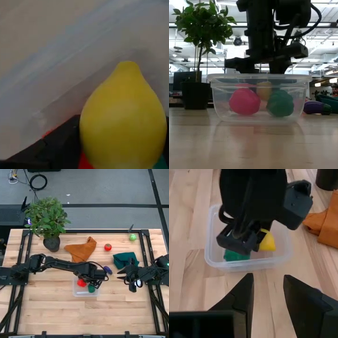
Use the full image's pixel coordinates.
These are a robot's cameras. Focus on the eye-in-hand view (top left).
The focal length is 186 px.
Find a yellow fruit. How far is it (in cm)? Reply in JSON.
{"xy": [123, 123], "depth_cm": 7.9}
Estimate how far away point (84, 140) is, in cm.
8.6
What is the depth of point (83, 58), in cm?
13.6
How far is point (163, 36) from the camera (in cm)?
13.4
